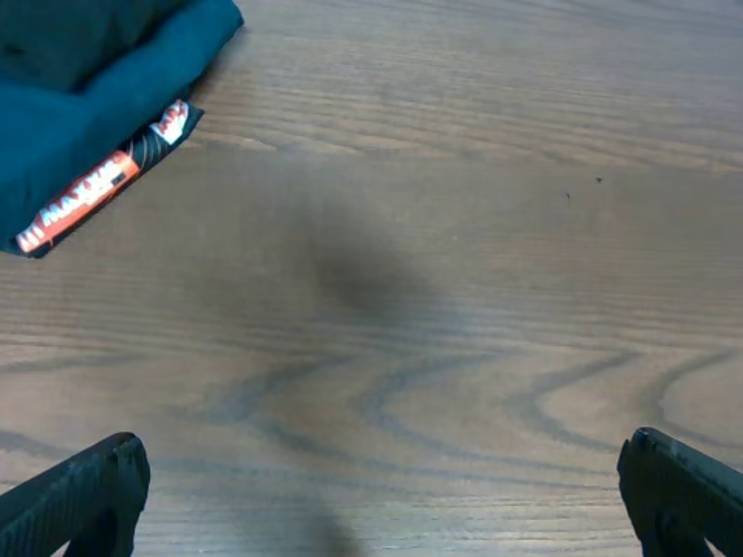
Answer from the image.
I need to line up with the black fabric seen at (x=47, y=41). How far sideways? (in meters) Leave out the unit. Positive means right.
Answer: -0.209
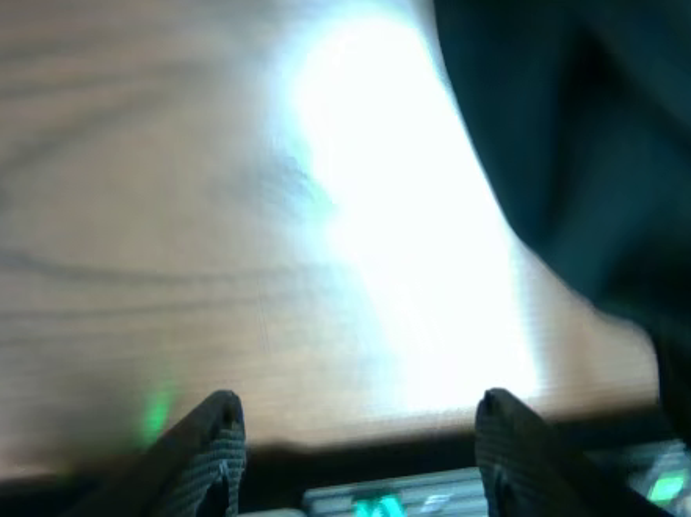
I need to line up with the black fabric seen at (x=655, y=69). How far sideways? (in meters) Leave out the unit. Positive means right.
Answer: 0.077
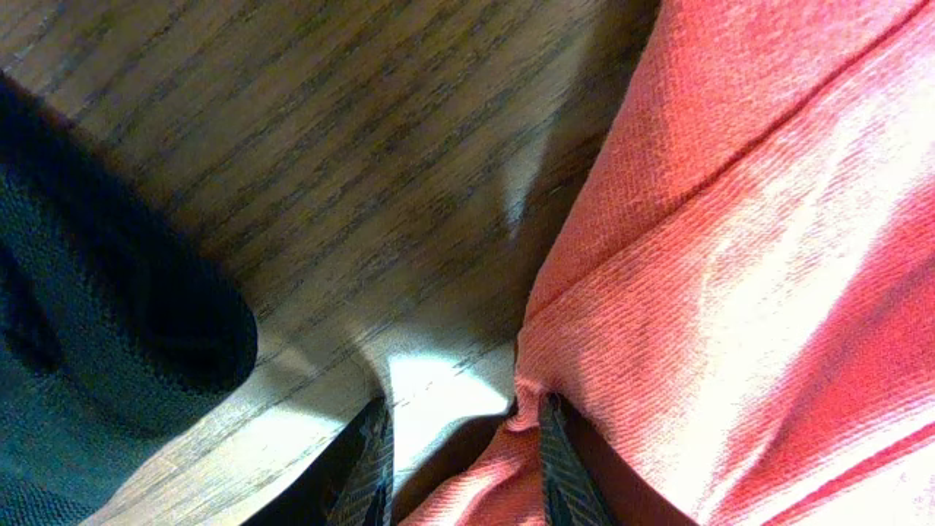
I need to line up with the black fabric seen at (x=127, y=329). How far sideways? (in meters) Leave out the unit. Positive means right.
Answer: -0.043
